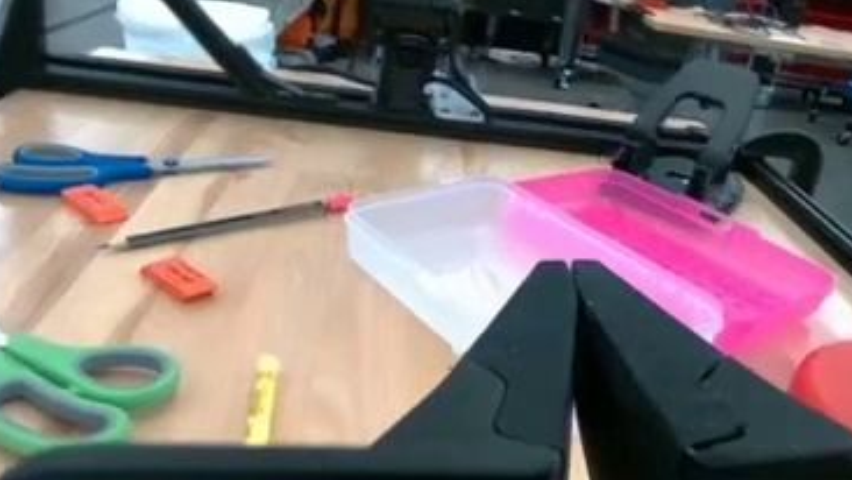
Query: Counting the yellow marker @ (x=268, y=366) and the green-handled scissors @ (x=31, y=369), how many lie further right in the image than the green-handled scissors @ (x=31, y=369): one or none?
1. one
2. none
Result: 1. one
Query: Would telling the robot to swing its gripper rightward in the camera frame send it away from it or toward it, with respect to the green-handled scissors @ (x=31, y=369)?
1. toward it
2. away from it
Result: 2. away from it
